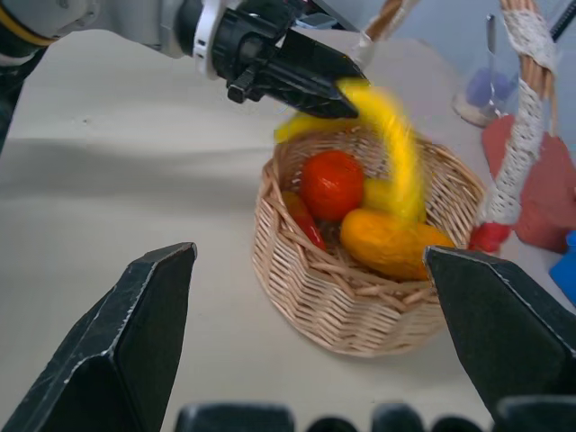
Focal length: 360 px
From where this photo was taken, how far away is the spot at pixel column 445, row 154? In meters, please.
0.325 m
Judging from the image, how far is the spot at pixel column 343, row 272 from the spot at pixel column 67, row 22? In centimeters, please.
23.6 cm
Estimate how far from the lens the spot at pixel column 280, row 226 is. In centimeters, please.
24.9 cm
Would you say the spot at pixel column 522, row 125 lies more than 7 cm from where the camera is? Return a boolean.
true
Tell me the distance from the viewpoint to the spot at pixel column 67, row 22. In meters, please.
0.221 m
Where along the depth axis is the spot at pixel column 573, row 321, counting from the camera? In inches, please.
2.4 in
